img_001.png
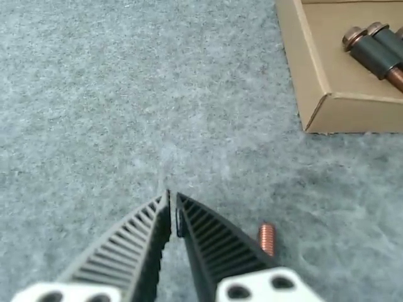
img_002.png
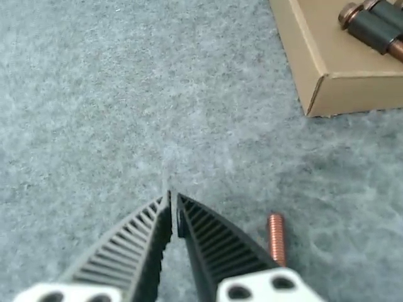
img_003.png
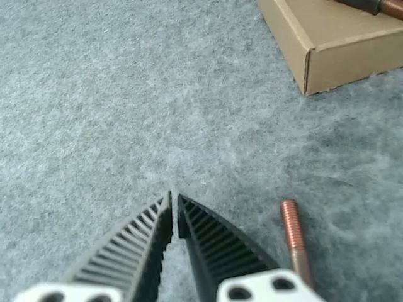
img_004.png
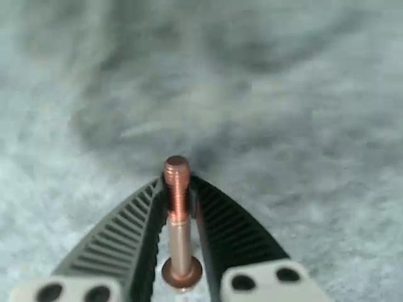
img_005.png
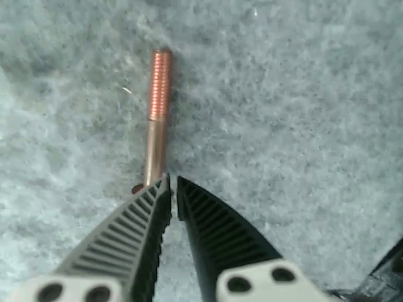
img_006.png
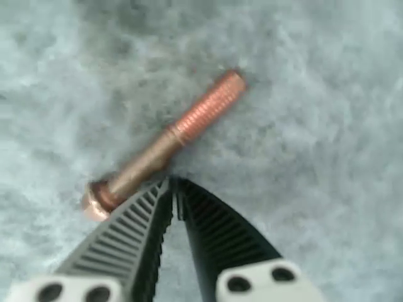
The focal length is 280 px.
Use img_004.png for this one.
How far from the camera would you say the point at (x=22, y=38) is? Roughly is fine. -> Approximately 9 centimetres.
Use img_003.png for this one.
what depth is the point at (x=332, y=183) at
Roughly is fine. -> Approximately 16 centimetres.
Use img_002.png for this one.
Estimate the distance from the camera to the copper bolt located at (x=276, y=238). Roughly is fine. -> Approximately 15 centimetres.
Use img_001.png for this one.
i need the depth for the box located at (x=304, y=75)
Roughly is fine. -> Approximately 19 centimetres.
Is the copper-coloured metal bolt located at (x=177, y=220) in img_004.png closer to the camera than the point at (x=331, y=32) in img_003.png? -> Yes.
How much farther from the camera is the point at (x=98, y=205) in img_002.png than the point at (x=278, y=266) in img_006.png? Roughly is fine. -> 9 centimetres.
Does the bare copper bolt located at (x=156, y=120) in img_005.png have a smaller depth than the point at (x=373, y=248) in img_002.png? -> Yes.
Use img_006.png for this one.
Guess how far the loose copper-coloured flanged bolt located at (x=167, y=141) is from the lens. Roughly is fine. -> Approximately 10 centimetres.
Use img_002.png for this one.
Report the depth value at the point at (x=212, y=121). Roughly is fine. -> Approximately 19 centimetres.
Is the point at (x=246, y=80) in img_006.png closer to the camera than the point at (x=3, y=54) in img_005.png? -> Yes.
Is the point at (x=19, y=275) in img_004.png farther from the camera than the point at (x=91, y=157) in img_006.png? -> Yes.
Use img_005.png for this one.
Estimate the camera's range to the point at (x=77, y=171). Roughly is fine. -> Approximately 14 centimetres.
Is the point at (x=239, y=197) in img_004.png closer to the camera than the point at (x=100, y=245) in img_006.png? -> No.
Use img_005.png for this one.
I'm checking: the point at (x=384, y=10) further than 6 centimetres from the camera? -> Yes.
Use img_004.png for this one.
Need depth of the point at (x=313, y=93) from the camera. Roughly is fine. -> Approximately 11 centimetres.
